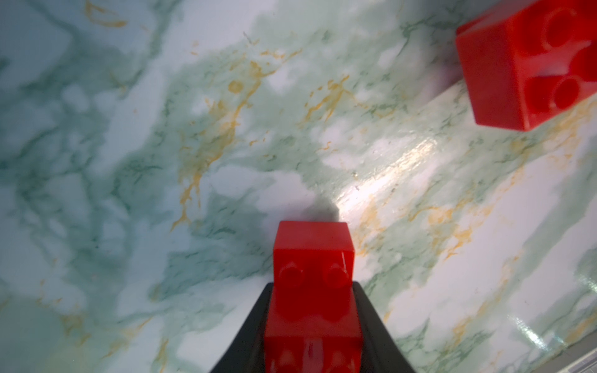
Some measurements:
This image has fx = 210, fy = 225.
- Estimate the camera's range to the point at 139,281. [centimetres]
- 9.8 centimetres
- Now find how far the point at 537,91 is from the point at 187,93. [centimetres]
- 11.6 centimetres
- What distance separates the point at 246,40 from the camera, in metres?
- 0.078 metres
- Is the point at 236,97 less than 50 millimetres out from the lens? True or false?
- false
